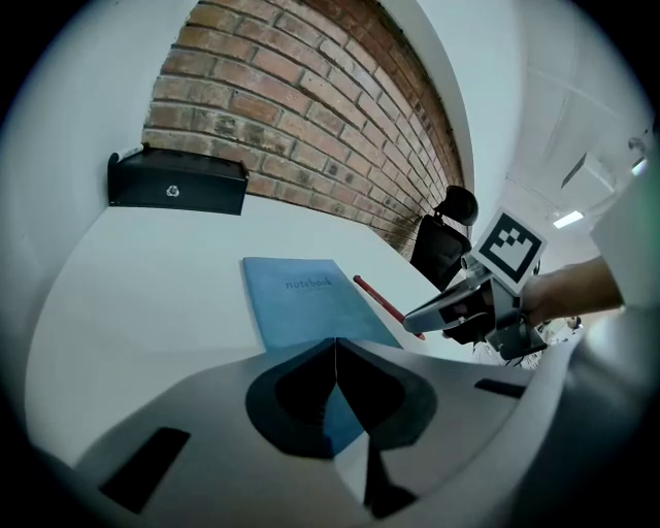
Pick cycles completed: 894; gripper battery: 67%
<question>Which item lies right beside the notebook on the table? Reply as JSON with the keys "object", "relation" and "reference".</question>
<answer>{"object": "red pen", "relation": "next to", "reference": "notebook"}</answer>
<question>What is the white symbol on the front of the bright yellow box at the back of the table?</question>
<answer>The box is black; it's a recycling symbol.</answer>
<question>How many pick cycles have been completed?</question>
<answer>894 cycles</answer>
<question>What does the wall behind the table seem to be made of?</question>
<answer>Brick</answer>
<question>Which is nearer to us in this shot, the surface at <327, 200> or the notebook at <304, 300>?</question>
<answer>notebook at <304, 300></answer>
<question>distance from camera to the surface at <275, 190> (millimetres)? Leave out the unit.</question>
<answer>408</answer>
